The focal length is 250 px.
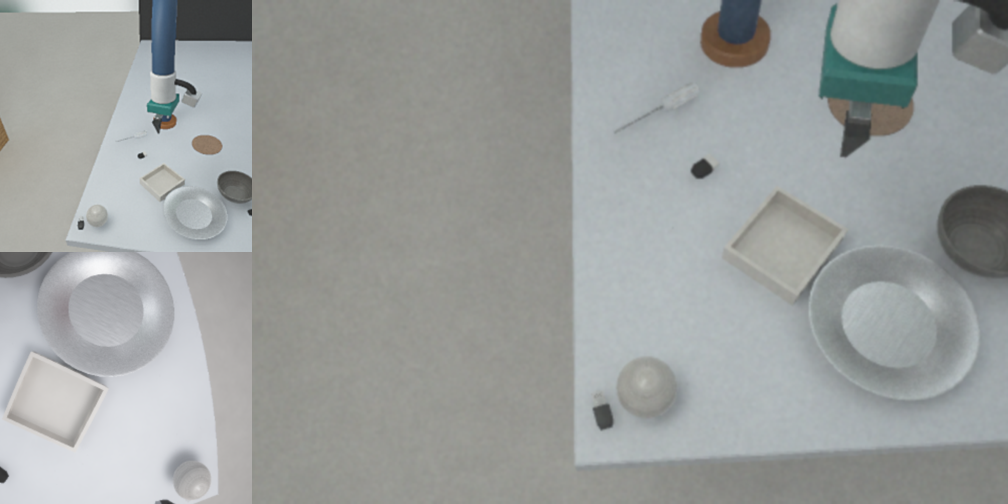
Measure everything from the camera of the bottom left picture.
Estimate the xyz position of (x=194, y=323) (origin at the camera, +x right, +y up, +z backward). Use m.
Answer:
(0.096, 0.076, -0.336)

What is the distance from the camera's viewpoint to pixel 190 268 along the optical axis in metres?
1.017

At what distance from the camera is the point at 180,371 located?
339mm

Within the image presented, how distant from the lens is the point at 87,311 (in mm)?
300

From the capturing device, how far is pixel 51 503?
320 mm

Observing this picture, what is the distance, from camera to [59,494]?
1.055 ft

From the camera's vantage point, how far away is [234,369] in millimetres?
1112

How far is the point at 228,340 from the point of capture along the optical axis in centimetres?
109.0

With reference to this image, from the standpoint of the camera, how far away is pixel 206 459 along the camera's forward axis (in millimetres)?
365

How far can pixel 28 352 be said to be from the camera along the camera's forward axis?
29.3cm
